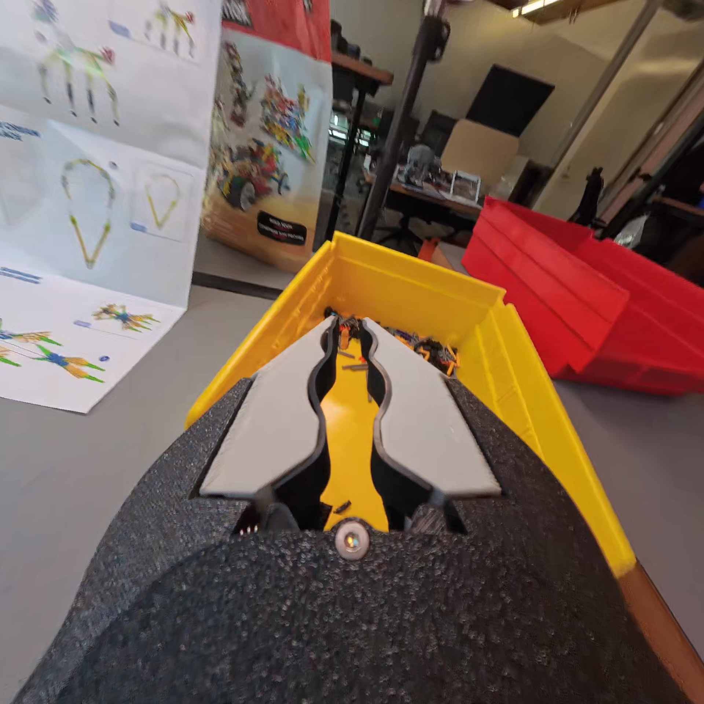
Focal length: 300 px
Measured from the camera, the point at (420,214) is 1.73m away.
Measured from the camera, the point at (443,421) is 0.08m away.
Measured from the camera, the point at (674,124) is 3.15m away.
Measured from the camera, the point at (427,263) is 0.34m away.
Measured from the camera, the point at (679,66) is 3.03m away.
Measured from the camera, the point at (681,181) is 2.09m away.
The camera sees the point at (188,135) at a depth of 0.28m.
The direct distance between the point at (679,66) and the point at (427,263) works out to 5.08m.
